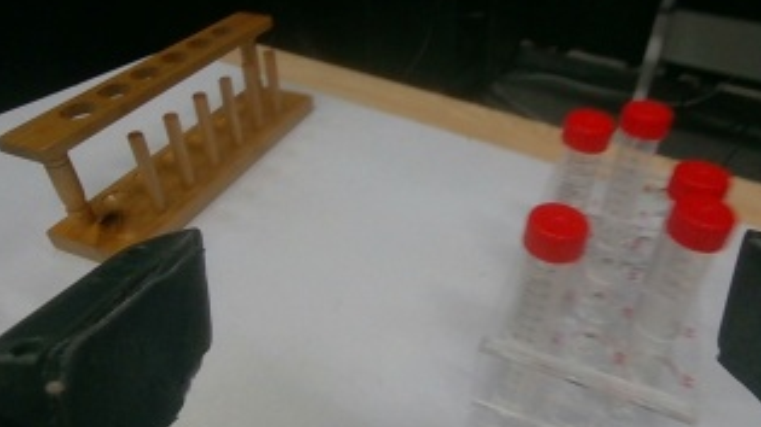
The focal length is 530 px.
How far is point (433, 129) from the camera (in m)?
0.48
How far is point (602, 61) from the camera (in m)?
2.13
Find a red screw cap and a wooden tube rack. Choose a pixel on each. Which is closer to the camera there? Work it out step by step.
Red screw cap: at (646, 117), depth ≈ 23.2 cm
Wooden tube rack: at (153, 201), depth ≈ 35.1 cm
Compare the depths: 23.2 < 35.1
Closer to the camera: red screw cap
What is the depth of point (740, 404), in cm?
26.4
